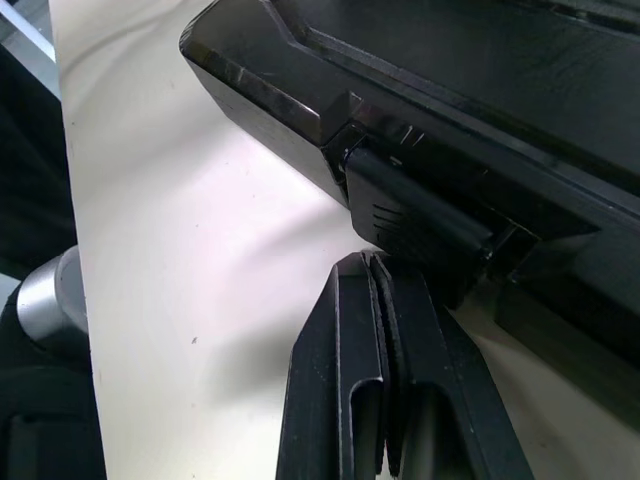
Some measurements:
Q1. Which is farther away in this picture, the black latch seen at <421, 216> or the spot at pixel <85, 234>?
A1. The spot at pixel <85, 234>

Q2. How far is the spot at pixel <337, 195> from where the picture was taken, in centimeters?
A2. Approx. 10.3 cm

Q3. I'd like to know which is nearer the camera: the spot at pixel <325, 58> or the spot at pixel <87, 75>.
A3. The spot at pixel <325, 58>

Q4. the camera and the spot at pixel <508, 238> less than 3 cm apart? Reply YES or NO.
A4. NO

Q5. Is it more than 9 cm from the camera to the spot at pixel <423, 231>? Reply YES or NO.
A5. NO

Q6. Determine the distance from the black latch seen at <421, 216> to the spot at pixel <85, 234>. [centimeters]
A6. Approx. 12.2 cm

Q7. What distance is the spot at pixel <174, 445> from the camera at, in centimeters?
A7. Approx. 9.7 cm

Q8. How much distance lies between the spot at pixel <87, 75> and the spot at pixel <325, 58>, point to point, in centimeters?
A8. Approx. 15.8 cm

